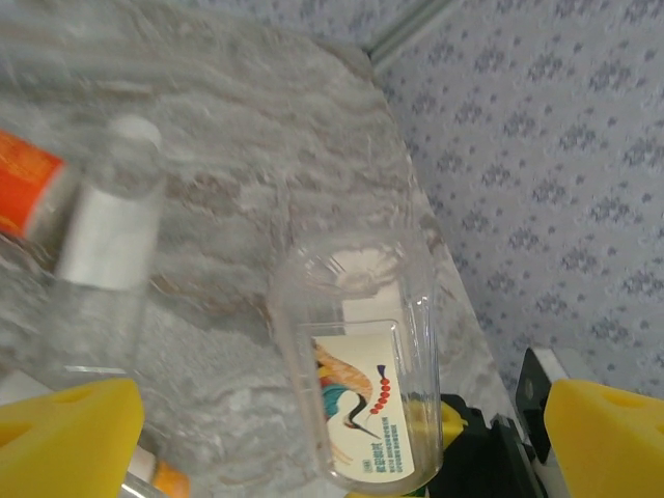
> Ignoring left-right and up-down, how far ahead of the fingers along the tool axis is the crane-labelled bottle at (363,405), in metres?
0.041 m.
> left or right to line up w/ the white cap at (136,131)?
Left.
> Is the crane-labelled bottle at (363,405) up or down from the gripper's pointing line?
Down.
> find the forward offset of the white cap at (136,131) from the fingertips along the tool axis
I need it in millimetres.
255 mm.
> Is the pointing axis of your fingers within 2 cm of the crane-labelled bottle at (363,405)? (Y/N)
N.
